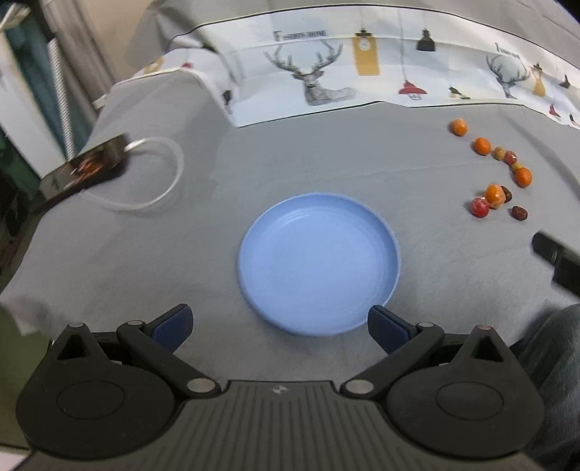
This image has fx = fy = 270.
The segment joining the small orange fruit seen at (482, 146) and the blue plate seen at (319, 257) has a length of 410 mm.
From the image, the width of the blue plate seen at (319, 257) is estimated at 198 mm.
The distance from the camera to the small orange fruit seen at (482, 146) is 400 mm.
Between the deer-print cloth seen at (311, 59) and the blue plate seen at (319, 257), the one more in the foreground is the blue plate.
